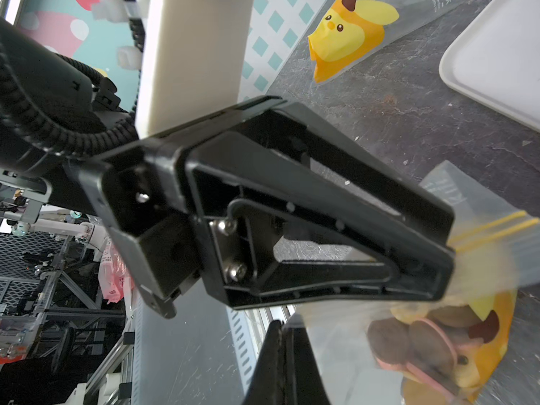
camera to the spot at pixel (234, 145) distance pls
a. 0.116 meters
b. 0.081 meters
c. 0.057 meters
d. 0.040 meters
b
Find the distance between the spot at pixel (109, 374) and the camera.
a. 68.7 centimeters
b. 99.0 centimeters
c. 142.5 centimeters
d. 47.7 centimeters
a
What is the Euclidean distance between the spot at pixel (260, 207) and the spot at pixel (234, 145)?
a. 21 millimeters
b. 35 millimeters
a
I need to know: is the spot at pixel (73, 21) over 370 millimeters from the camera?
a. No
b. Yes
b
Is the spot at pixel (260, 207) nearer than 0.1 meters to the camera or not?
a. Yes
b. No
a
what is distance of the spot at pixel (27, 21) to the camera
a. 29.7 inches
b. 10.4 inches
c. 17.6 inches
c
